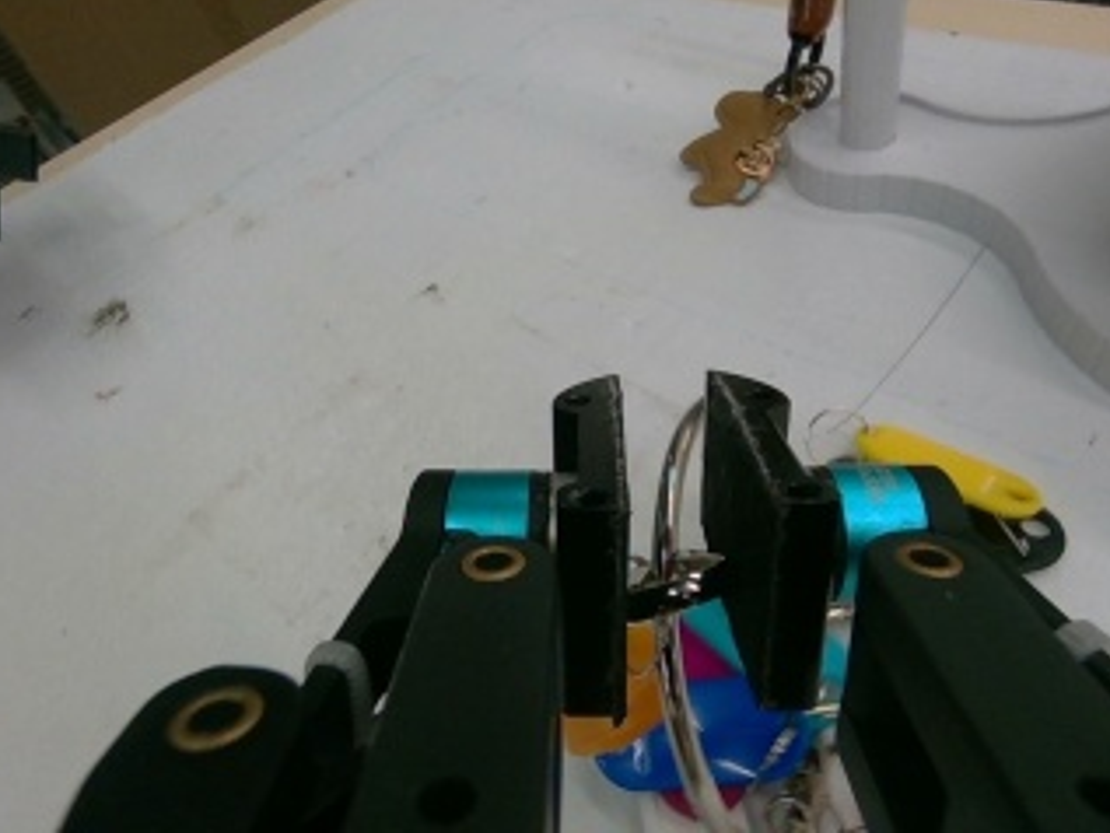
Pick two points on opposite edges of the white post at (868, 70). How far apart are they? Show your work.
Real size: about 1.9 cm
Edges: (840, 68), (896, 72)
Size in the image = sqrt((896 - 840)^2 + (72 - 68)^2) = 56 px
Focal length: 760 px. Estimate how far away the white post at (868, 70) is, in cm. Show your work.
Depth = focal length * real size / size in the image = 760 * 1.9 / 56 = 25.8 cm
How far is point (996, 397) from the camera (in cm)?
21.5
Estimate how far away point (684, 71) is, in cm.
37.0
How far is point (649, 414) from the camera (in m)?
0.24
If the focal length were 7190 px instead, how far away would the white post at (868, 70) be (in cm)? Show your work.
Depth = focal length * real size / size in the image = 7190 * 1.9 / 56 = 243.9 cm
